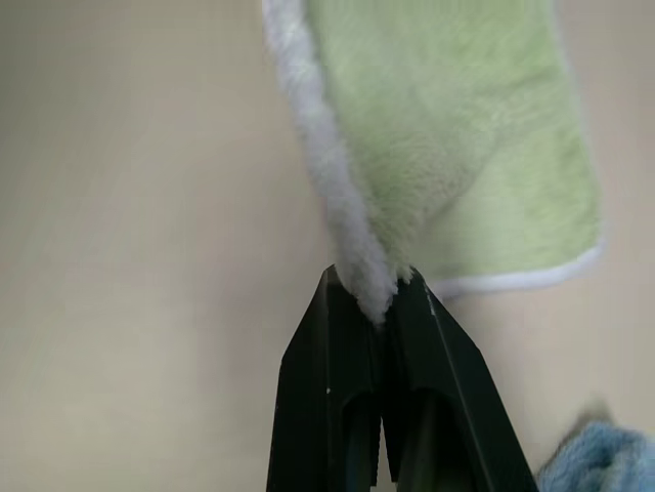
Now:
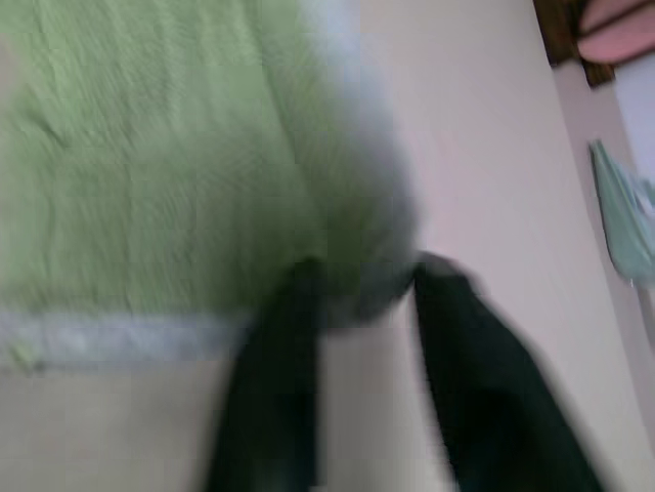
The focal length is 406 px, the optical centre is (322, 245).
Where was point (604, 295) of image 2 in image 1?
out of view
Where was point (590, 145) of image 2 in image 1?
out of view
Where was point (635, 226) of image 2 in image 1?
out of view
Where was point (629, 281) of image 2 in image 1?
out of view
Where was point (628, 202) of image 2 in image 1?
out of view
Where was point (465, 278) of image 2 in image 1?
on the gripper
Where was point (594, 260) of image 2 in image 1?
out of view
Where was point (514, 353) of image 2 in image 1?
on the gripper
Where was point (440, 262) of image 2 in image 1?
on the gripper
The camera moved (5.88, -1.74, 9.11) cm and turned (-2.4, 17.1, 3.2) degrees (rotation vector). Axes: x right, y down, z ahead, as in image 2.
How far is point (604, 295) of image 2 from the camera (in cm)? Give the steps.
Same point in image 1: out of view, so can't triangulate
Depth by eye ≈ 32.8 cm
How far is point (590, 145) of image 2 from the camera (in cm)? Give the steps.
Same point in image 1: out of view, so can't triangulate
Depth by eye ≈ 38.2 cm
